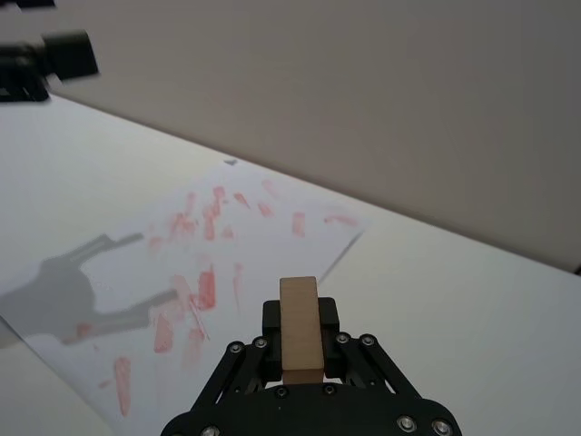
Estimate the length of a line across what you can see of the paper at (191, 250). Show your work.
True size ≈ 29.5 cm
Edges: (63, 375), (272, 174)
Apparent size = sqrt((272 - 63)^2 + (375 - 174)^2) = 290 px
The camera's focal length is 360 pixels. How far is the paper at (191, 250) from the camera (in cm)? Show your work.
Distance = focal length * true size / apparent size = 360 * 29.5 / 290 = 36.6 cm
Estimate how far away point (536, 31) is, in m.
0.269
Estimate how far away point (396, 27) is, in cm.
31.4
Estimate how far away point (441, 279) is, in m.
0.337
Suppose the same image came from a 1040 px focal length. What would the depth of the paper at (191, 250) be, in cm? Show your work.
Distance = focal length * true size / apparent size = 1040 * 29.5 / 290 = 105.8 cm
